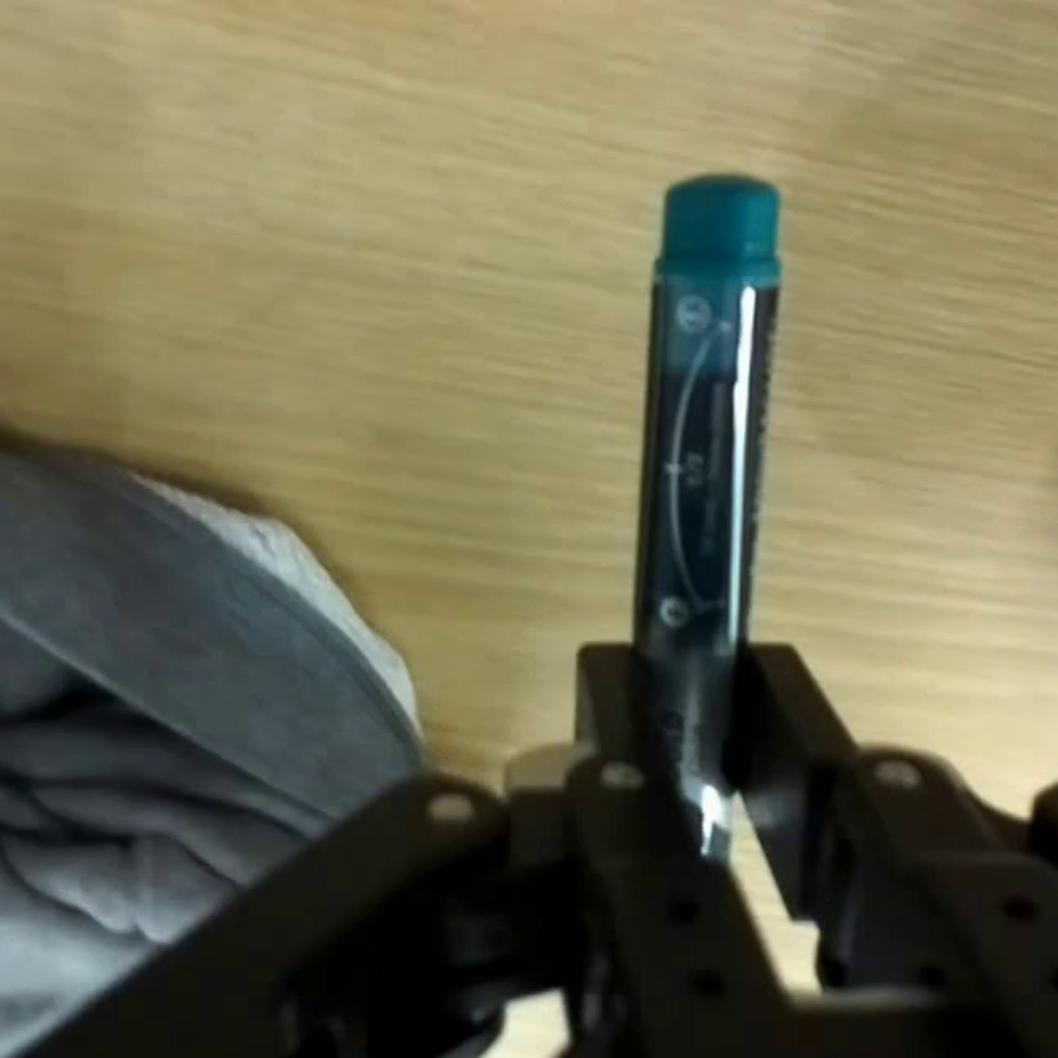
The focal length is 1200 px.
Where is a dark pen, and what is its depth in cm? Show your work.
Location: (707, 442)
Edges: (640, 512), (758, 522)
Apparent size = √((758 - 640)² + (522 - 512)²) = 118 px
Actual size ≈ 1.5 cm
Depth = focal length × actual size / apparent size = 1200 × 1.5 / 118 = 15.3 cm
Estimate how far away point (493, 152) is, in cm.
22.7
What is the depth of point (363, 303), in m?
0.245
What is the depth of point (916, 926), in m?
0.107
